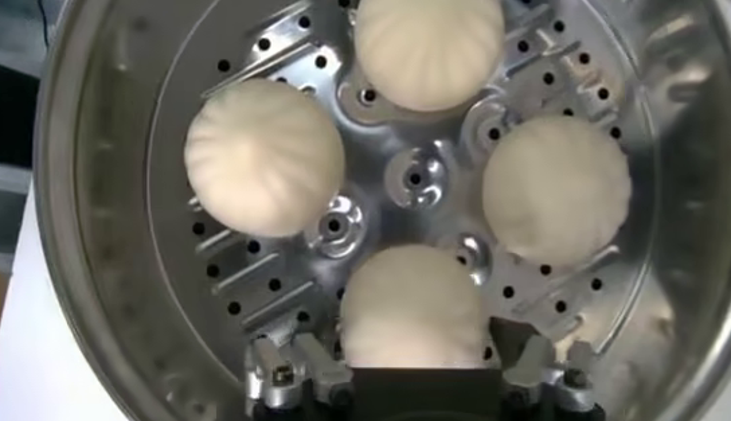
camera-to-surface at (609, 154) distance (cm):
20.5
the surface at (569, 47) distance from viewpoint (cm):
24.1
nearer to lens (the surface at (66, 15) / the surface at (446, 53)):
surface at (66, 15)
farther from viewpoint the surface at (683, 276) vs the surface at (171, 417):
surface at (683, 276)
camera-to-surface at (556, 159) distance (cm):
20.3
